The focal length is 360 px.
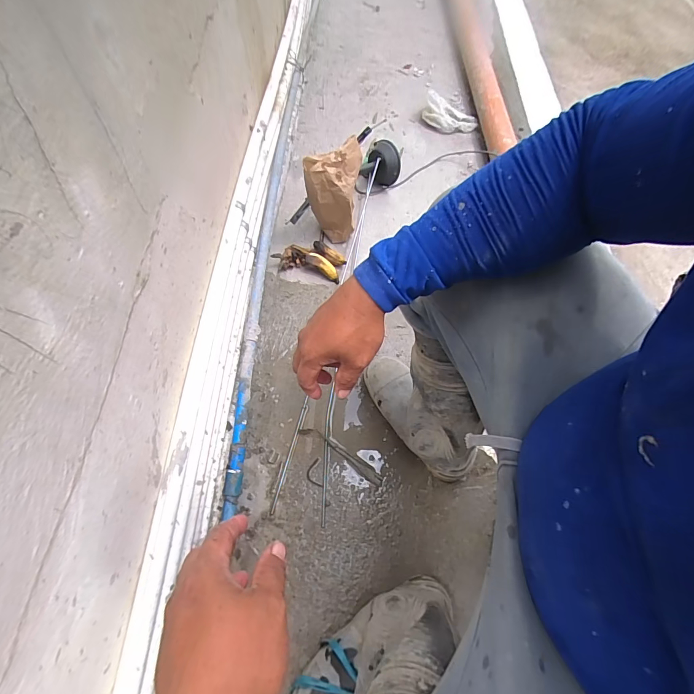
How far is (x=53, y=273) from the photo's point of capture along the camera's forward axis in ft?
0.851

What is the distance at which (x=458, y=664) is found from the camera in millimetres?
314

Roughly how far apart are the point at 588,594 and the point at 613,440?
0.102 meters

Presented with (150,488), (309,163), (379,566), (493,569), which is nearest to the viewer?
(493,569)

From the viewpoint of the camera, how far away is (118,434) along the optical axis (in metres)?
0.363

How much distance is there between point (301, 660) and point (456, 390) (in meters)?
0.505

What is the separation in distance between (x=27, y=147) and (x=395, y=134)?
1120 millimetres

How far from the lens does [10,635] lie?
250mm

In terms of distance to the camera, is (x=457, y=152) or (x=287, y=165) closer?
(x=287, y=165)

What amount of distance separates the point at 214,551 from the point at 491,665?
0.230 metres

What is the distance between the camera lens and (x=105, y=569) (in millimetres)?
356

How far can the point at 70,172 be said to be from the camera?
0.871 feet

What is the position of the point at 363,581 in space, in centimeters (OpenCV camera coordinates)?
(3.0, 41.7, 64.6)

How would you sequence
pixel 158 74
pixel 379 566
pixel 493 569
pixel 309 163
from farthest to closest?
pixel 309 163
pixel 379 566
pixel 158 74
pixel 493 569

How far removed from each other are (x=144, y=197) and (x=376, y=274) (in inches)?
9.86

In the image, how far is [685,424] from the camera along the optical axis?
0.620ft

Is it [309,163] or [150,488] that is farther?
[309,163]

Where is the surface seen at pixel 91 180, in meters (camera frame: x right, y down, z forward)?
(-0.203, -0.133, 0.289)

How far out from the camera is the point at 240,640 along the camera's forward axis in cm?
21.8

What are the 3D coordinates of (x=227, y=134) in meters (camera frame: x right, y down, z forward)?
(-0.199, -0.355, 0.607)

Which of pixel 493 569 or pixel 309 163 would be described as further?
pixel 309 163

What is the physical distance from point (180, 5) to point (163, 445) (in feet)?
1.679

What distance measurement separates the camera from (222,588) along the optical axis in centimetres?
24.2
